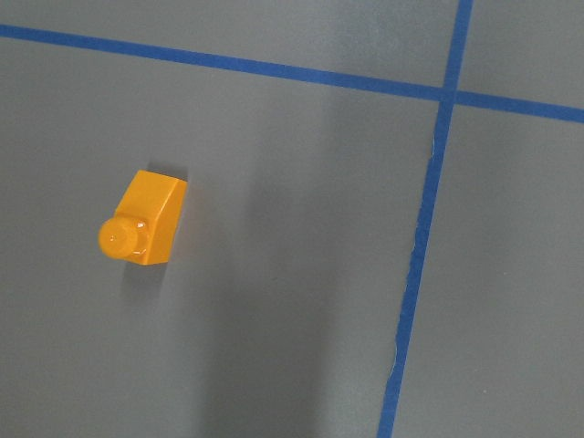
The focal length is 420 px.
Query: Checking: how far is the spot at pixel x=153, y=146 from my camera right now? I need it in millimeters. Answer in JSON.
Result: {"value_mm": 324}
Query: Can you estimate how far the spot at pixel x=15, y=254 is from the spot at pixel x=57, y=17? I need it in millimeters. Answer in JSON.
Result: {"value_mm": 192}
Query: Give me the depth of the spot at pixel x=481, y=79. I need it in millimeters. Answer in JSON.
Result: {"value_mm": 301}
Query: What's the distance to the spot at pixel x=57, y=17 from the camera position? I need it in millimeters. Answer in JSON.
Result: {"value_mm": 337}
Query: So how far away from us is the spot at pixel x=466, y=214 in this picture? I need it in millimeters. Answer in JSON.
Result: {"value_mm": 298}
